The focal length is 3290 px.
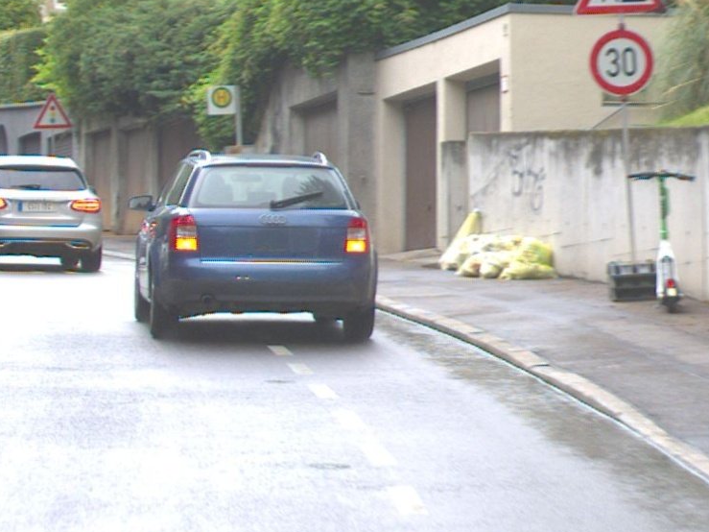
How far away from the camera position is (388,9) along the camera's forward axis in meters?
47.0

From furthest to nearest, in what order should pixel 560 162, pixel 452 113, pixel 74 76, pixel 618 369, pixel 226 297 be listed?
pixel 74 76, pixel 452 113, pixel 560 162, pixel 226 297, pixel 618 369

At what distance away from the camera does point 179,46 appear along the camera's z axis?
189 feet

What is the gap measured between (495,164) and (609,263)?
289 inches

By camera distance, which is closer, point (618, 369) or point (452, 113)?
point (618, 369)

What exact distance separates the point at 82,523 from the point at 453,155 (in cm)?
3272

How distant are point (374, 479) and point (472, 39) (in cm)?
2864

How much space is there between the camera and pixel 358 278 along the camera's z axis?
80.2ft

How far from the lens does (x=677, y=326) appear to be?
24713mm

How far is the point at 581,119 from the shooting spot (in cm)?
4081

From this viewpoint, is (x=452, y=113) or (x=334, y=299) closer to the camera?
(x=334, y=299)

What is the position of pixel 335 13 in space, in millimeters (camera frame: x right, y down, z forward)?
(-283, -3609, 47547)

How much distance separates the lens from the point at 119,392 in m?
19.8

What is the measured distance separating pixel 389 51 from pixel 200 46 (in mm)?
10304

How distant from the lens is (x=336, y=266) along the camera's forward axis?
2440 centimetres

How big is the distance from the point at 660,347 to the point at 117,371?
384cm

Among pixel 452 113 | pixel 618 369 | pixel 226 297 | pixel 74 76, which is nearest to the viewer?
pixel 618 369

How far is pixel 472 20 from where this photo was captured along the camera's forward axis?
4737cm

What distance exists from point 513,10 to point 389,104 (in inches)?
89.4

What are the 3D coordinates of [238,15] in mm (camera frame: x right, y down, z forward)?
(-2000, -4272, 56695)

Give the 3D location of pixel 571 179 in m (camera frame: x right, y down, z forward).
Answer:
(2.32, -0.92, 35.19)

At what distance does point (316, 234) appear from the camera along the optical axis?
2436 centimetres

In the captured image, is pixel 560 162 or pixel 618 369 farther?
pixel 560 162
